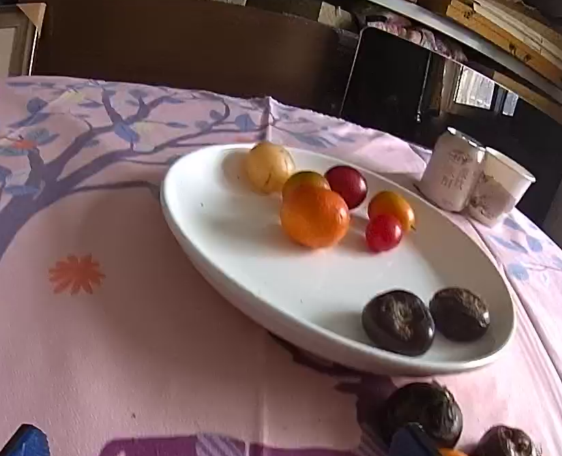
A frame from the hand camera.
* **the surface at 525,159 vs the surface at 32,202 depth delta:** 108.7 cm
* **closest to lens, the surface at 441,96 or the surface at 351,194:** the surface at 351,194
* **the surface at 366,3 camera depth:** 122.5 cm
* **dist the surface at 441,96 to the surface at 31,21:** 116.8 cm
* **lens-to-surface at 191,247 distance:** 19.8 cm
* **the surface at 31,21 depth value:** 87.7 cm
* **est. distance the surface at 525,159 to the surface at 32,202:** 154.7 cm
